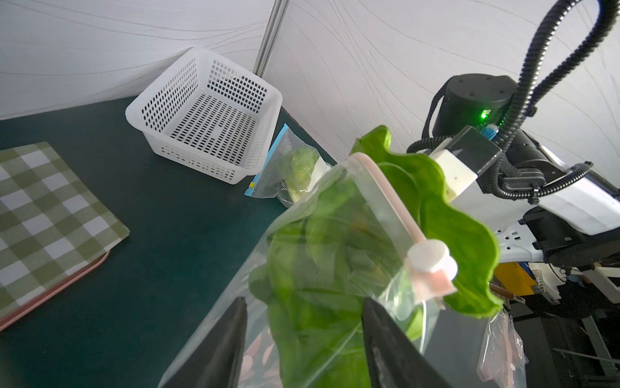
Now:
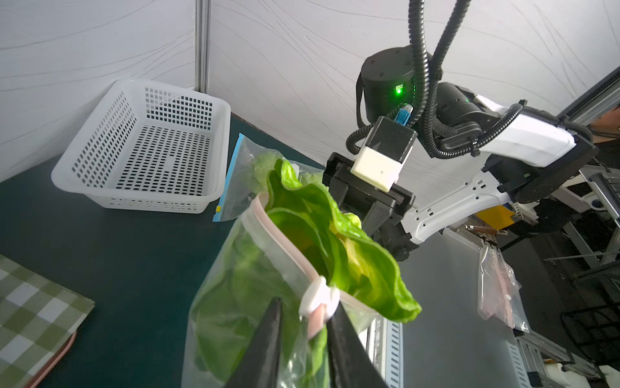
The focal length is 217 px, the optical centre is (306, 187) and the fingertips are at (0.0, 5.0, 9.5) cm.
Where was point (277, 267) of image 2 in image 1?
[379, 218]
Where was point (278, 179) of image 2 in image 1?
[378, 143]
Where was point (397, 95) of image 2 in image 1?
[480, 119]
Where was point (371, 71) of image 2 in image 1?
[459, 89]
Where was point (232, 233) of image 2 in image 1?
[328, 178]
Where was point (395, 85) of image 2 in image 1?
[482, 108]
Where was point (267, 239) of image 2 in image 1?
[372, 189]
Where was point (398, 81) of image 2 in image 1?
[487, 105]
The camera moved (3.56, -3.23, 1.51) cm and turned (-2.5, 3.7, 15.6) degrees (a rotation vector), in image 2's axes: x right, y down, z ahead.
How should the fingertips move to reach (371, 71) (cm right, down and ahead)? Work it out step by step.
In image 1: (459, 89)
Lens distortion: small, but non-square pixels can throw off triangulation
Depth ≈ 21.7 cm
Right of the camera ≈ 6.4 cm
Down from the camera ≈ -10.8 cm
From the fingertips = (right, down, depth) - fingertips = (6.4, -10.8, 21.7) - (0.0, 5.0, 9.5) = (6.4, -15.8, 12.2) cm
Between the fingers? no
